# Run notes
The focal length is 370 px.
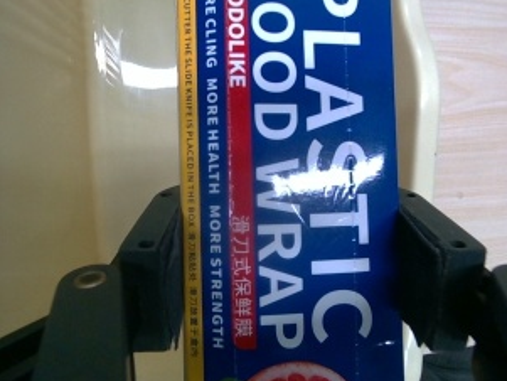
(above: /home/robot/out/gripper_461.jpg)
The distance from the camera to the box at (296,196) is 8.6 cm.
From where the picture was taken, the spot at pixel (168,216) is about 8.2 cm away.
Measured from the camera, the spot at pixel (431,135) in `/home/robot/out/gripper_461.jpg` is 13.4 cm away.
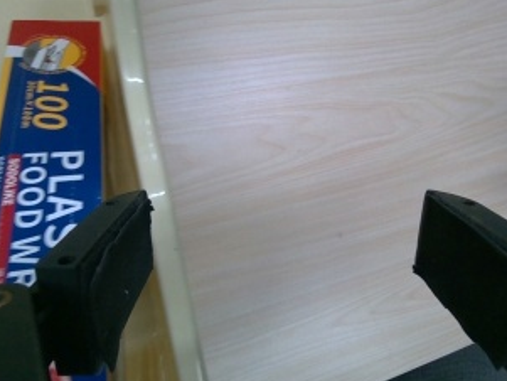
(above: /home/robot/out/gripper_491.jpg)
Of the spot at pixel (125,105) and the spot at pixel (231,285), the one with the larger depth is the spot at pixel (231,285).
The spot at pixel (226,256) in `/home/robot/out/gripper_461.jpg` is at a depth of 8.4 cm.
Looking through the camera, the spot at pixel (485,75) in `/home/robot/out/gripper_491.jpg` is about 38.2 cm away.
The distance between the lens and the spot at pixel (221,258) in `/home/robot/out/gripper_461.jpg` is 8.4 cm.
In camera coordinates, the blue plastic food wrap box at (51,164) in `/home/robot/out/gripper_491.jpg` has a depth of 16.5 cm.
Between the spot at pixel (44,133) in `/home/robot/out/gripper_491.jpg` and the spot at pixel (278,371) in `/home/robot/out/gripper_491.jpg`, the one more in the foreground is the spot at pixel (44,133) in `/home/robot/out/gripper_491.jpg`.
